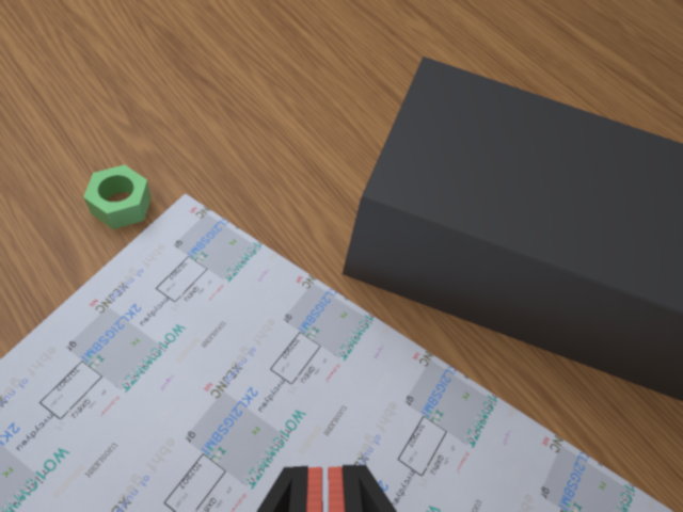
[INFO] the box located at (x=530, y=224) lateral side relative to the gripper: Right
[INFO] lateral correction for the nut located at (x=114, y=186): Left 10.2 centimeters
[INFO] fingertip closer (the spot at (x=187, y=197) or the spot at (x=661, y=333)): The spot at (x=661, y=333)
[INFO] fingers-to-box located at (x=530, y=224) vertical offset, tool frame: Up 2.9 centimeters
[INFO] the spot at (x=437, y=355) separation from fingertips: 17.3 centimeters
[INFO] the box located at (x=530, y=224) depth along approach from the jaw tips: 13.8 centimeters
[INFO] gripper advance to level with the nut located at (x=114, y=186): 20.1 centimeters
